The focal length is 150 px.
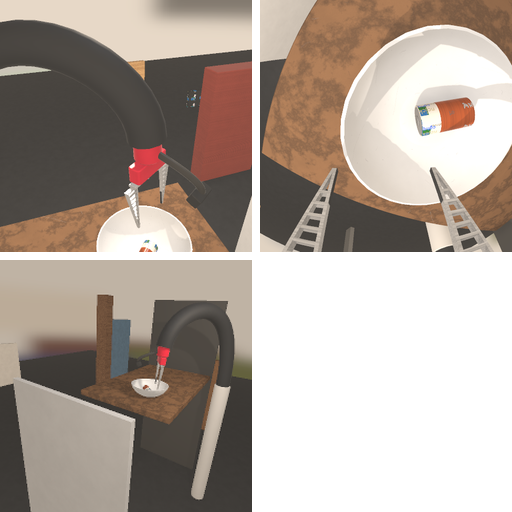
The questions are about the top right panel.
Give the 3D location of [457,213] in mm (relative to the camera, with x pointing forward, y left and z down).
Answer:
(92, -53, 63)

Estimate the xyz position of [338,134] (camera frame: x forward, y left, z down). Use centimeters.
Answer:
(18.5, 5.9, 1.0)

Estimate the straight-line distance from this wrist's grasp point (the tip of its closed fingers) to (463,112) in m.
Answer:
0.10

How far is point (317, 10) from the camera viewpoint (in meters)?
0.12

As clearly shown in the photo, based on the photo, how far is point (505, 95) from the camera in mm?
135

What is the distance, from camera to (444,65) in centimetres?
14.5

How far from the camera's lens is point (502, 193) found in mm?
288

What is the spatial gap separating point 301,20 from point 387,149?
753 mm

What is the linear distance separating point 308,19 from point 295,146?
166mm

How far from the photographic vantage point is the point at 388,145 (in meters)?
0.18

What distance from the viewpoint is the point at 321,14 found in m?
0.12

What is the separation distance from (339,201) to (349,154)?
5.483 feet

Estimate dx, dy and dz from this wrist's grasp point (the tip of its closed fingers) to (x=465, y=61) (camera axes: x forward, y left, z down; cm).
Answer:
(0.4, -8.3, -10.5)

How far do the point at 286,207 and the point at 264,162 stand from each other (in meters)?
0.82

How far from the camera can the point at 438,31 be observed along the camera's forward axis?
97 millimetres

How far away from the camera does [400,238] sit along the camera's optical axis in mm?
2028

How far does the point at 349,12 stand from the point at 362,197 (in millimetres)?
264

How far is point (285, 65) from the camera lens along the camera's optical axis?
0.467 feet

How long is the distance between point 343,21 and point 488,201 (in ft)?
1.48

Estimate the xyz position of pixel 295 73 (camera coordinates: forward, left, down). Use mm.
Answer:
(148, 103, -61)
